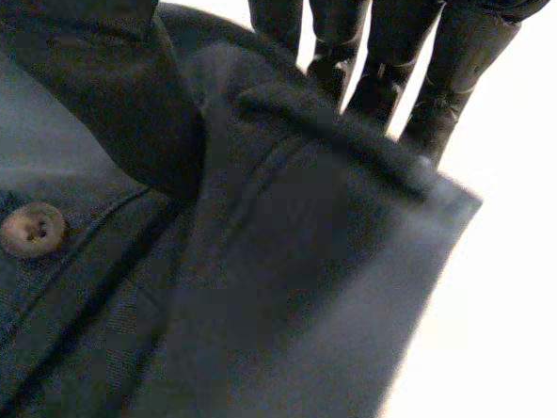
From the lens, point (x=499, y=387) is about 42.4 cm away.
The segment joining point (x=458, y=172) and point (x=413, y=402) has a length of 30.2 cm.
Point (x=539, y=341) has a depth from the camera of 43.0 cm.
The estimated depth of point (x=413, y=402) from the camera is 43.7 cm.
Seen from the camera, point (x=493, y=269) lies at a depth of 46.2 cm.
